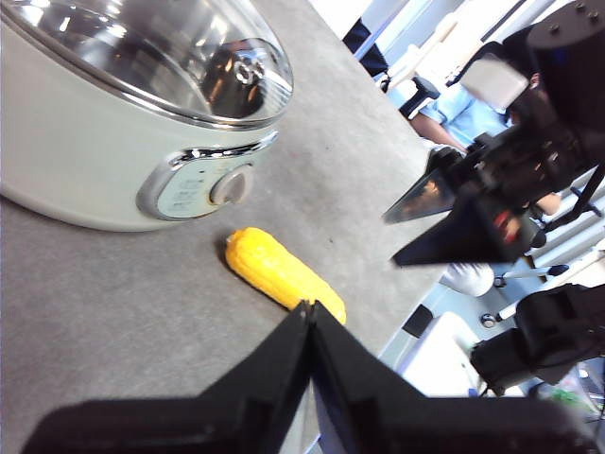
(1) How far to the side of the end effector does the corn near (255, 254) lie?
Options: 5 cm to the left | 5 cm to the right
Solution: 5 cm to the left
(2) Tell me how much farther the gripper must advance to line up with the corn near (255, 254).
Options: 11 cm | 24 cm | 5 cm
Solution: 24 cm
